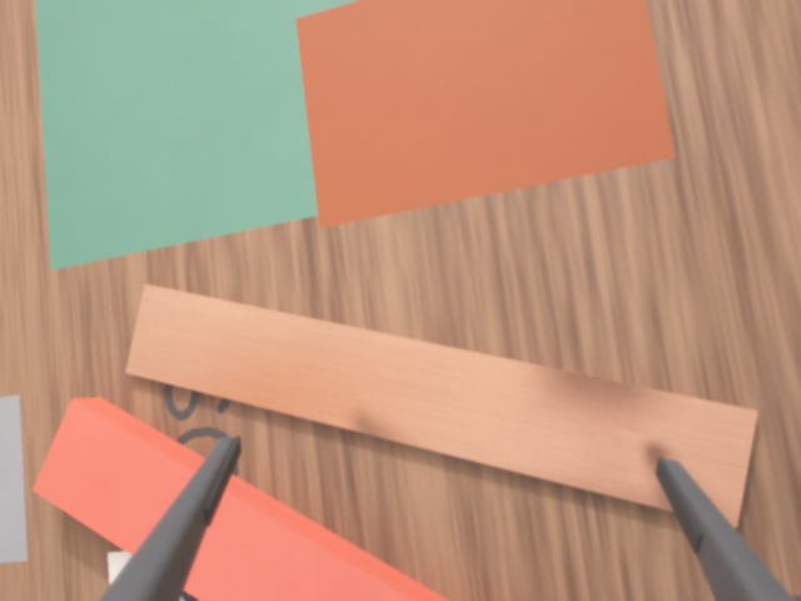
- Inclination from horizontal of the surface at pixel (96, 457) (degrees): 0 degrees
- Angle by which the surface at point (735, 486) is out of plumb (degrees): 90 degrees
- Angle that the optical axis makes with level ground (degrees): 73 degrees
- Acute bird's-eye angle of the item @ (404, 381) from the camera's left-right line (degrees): 12 degrees
